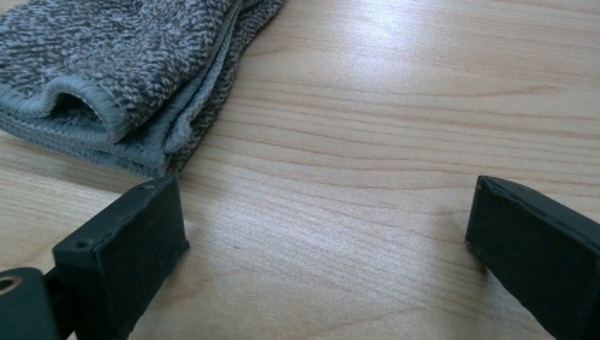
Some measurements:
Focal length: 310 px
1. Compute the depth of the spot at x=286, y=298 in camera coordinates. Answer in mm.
Approximately 90 millimeters.
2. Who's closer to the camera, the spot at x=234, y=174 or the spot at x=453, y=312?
The spot at x=453, y=312.
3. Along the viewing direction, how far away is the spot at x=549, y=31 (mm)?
Approximately 142 millimeters.
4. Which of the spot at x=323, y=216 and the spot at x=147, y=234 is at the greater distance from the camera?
The spot at x=323, y=216.
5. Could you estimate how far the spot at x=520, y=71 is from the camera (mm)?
Approximately 131 millimeters.
